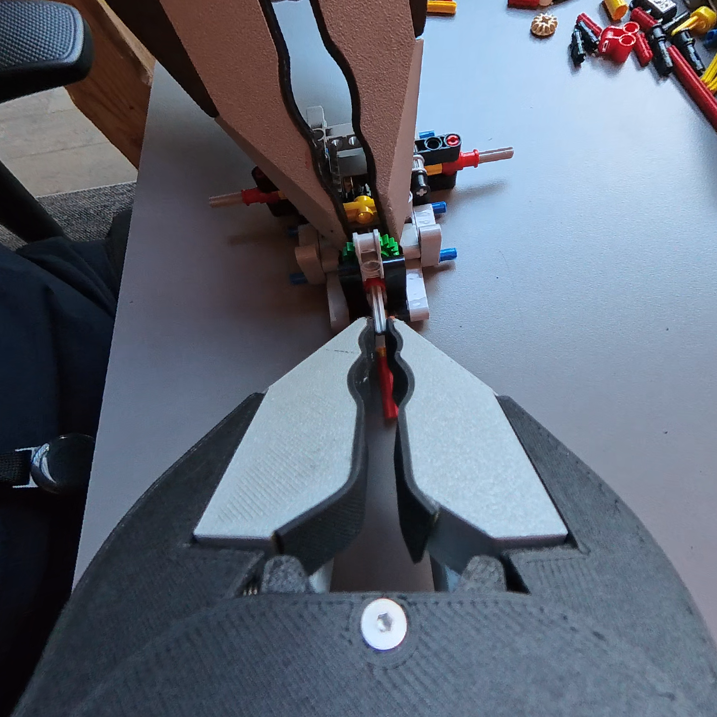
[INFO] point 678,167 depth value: 16.0 centimetres.
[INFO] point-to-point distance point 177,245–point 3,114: 179.9 centimetres.
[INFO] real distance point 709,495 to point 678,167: 13.7 centimetres.
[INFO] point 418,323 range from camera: 16.2 centimetres.
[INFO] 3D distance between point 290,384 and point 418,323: 7.8 centimetres.
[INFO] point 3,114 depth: 139.1 centimetres.
